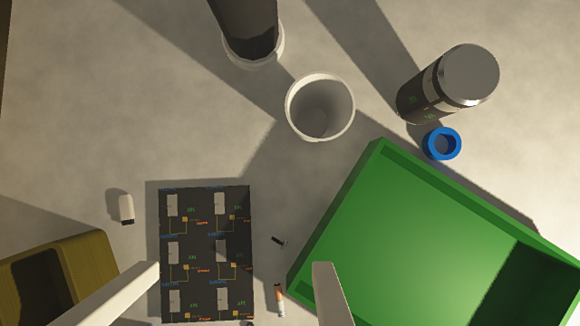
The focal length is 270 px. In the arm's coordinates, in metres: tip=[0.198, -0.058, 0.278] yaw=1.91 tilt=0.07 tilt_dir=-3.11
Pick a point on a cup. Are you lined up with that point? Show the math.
Cup: pixel (320, 106)
Where the gripper would land: (269, 206)
Offset right in the picture ≈ 0.073 m
Offset up in the picture ≈ 0.144 m
Picture right, in the arm's axes = (cos(yaw), sin(yaw)) = (cos(1.91), sin(1.91)) = (-0.333, 0.943)
Picture up, in the arm's axes = (-sin(yaw), cos(yaw)) = (-0.943, -0.333)
Move = offset right × picture right + offset up × picture up = 0.073 × (-0.333, 0.943) + 0.144 × (-0.943, -0.333) = (-0.160, 0.021) m
New position = tip + move = (0.198, -0.058) + (-0.160, 0.021) = (0.038, -0.037) m
Length of the move = √((-0.160)² + 0.021²) = 0.161 m
Lined up (within 0.02 m)? 0.161 ≥ 0.02, so no
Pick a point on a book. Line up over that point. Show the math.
Book: pixel (206, 254)
Where the gripper would land: (269, 206)
Offset right in the picture ≈ -0.089 m
Offset up in the picture ≈ -0.065 m
Picture right, in the arm's axes = (cos(yaw), sin(yaw)) = (cos(1.91), sin(1.91)) = (-0.333, 0.943)
Picture up, in the arm's axes = (-sin(yaw), cos(yaw)) = (-0.943, -0.333)
Move = offset right × picture right + offset up × picture up = -0.089 × (-0.333, 0.943) + (-0.065) × (-0.943, -0.333) = (0.091, -0.062) m
New position = tip + move = (0.198, -0.058) + (0.091, -0.062) = (0.289, -0.120) m
Length of the move = √(0.091² + (-0.062)²) = 0.110 m
Already lined up (within 0.02 m)? 0.110 ≥ 0.02, so no
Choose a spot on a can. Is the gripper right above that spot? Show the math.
Can: pixel (449, 85)
Where the gripper would land: (269, 206)
Offset right in the picture ≈ 0.193 m
Offset up in the picture ≈ 0.138 m
Picture right, in the arm's axes = (cos(yaw), sin(yaw)) = (cos(1.91), sin(1.91)) = (-0.333, 0.943)
Picture up, in the arm's axes = (-sin(yaw), cos(yaw)) = (-0.943, -0.333)
Move = offset right × picture right + offset up × picture up = 0.193 × (-0.333, 0.943) + 0.138 × (-0.943, -0.333) = (-0.194, 0.136) m
New position = tip + move = (0.198, -0.058) + (-0.194, 0.136) = (0.004, 0.078) m
Length of the move = √((-0.194)² + 0.136²) = 0.237 m
Lined up (within 0.02 m)? 0.237 ≥ 0.02, so no
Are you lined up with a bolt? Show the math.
Bolt: pixel (280, 243)
Where the gripper would land: (269, 206)
Offset right in the picture ≈ 0.015 m
Offset up in the picture ≈ -0.050 m
Picture right, in the arm's axes = (cos(yaw), sin(yaw)) = (cos(1.91), sin(1.91)) = (-0.333, 0.943)
Picture up, in the arm's axes = (-sin(yaw), cos(yaw)) = (-0.943, -0.333)
Move = offset right × picture right + offset up × picture up = 0.015 × (-0.333, 0.943) + (-0.050) × (-0.943, -0.333) = (0.042, 0.031) m
New position = tip + move = (0.198, -0.058) + (0.042, 0.031) = (0.240, -0.027) m
Length of the move = √(0.042² + 0.031²) = 0.052 m
Lined up (within 0.02 m)? 0.052 ≥ 0.02, so no
